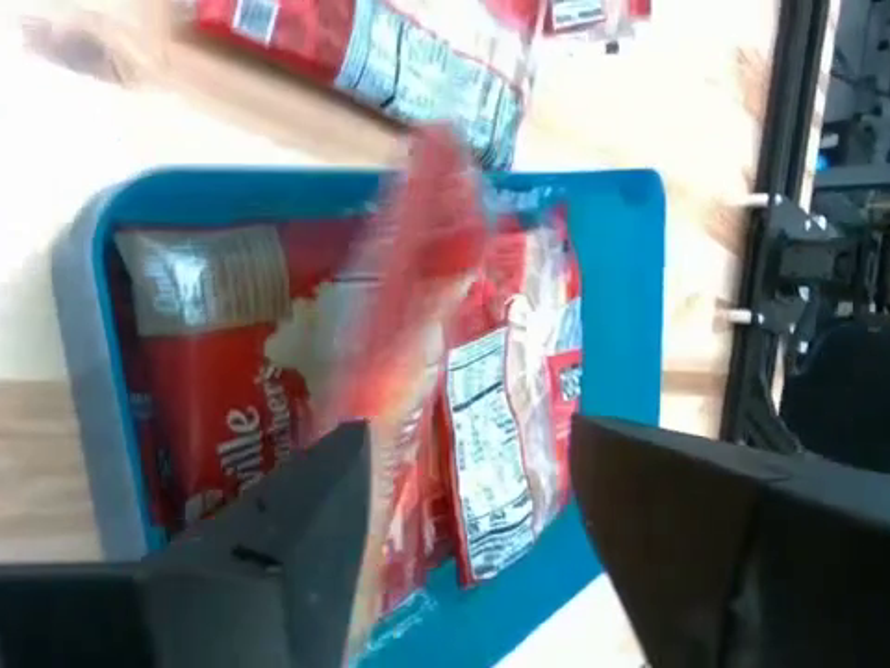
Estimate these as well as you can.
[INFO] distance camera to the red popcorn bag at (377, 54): 20 centimetres.
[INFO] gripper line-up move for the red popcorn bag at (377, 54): Left: 2 centimetres / up: 8 centimetres.
